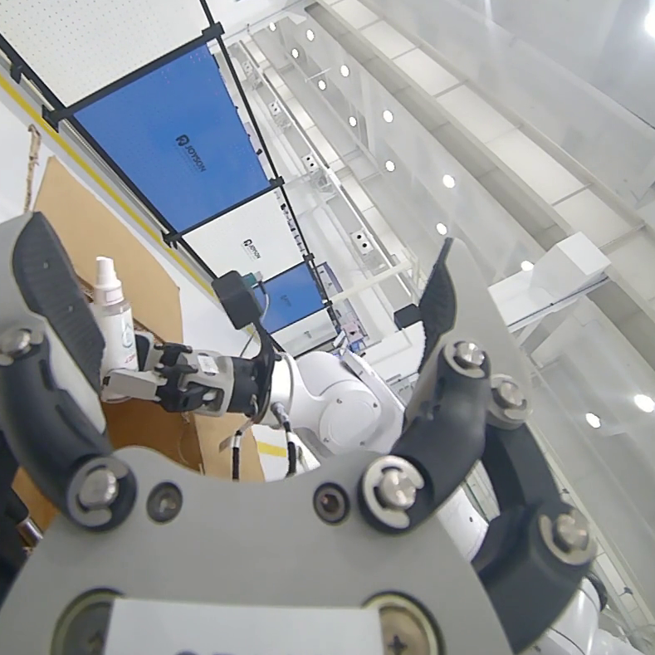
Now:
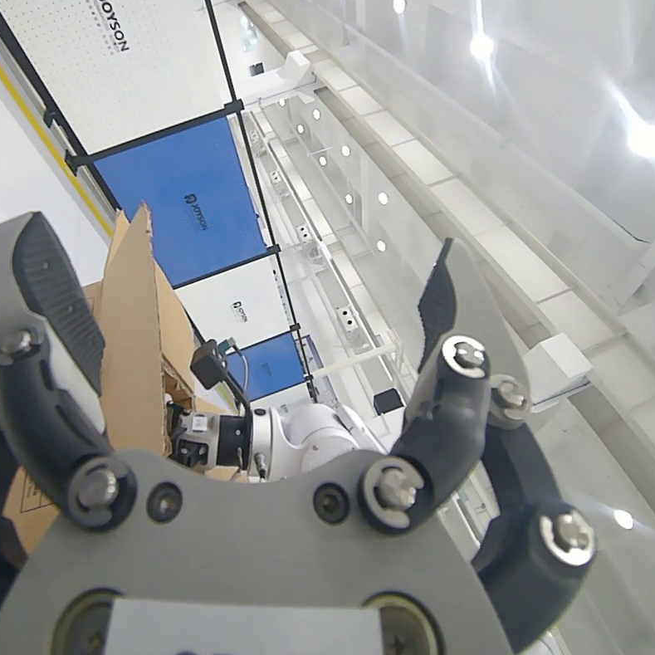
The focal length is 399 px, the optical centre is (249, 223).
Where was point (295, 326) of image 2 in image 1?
[309, 256]
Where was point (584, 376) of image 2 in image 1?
[602, 272]
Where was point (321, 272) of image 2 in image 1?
[331, 200]
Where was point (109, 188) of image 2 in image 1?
[95, 139]
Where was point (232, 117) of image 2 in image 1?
[214, 46]
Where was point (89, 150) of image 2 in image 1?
[66, 102]
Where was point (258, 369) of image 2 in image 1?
[278, 301]
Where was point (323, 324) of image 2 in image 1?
[338, 249]
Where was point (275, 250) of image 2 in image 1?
[278, 183]
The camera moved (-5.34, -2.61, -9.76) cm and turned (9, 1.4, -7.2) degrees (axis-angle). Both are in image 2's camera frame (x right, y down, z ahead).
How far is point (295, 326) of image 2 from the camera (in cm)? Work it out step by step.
Match in image 1: (309, 256)
Lens distortion: small
Without the rotation = (309, 256) rotated by (-9, -1.4, 7.2) degrees = (292, 327)
Parallax in x = 292 - 295 = -3 px, too small to triangulate
Depth: about 455.4 cm
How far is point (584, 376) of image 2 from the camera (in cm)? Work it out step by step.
Match in image 1: (602, 272)
Lens distortion: too large to triangulate
Depth: about 615.7 cm
